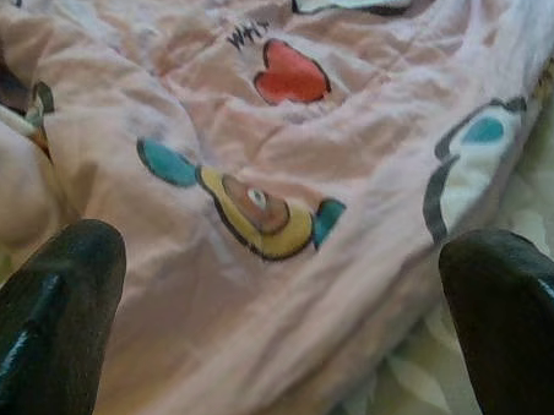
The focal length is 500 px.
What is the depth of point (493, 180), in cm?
30.4
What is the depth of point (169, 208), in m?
0.248
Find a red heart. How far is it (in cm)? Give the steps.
Position in the image: (294, 77)
Edges: (265, 65), (319, 99)
Apparent size = √((319 - 265)² + (99 - 65)²) = 64 px
Actual size ≈ 5.7 cm
Depth = focal length × actual size / apparent size = 500 × 5.7 / 64 = 44.5 cm
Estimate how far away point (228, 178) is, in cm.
29.4
